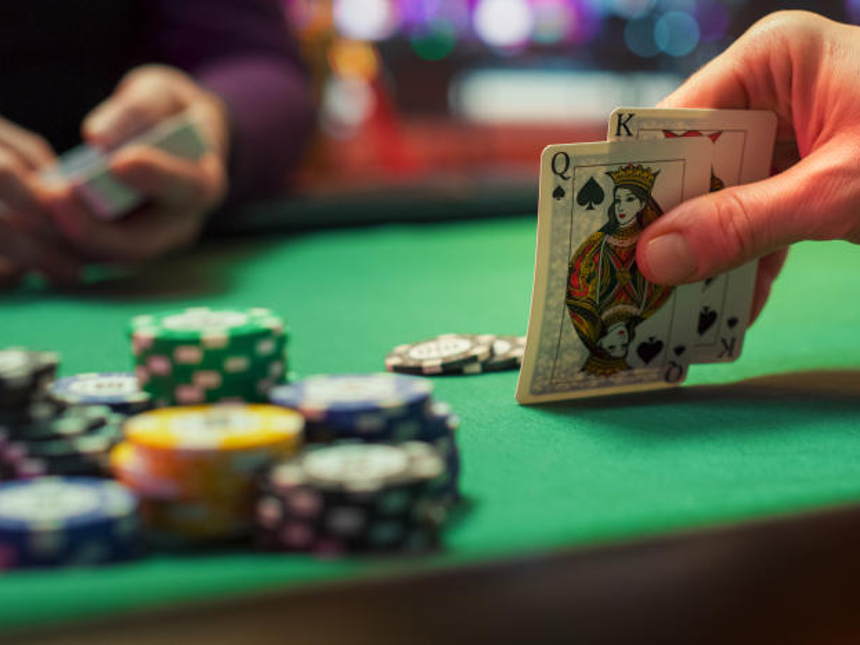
the surface at column 857, row 79 camera depth: 55.5 cm
depth reading for the black poker chip seen at column 353, row 499: 39.7 cm
depth to the yellow poker chip seen at column 213, row 428: 43.1 cm
range to the green poker chip seen at column 209, row 354: 48.4 cm
distance the black poker chip seen at column 353, row 499 to the yellow poker chip seen at column 213, row 428: 5.0 cm
the surface at column 556, row 330 / the green poker chip seen at column 209, row 354 distance: 11.0 cm
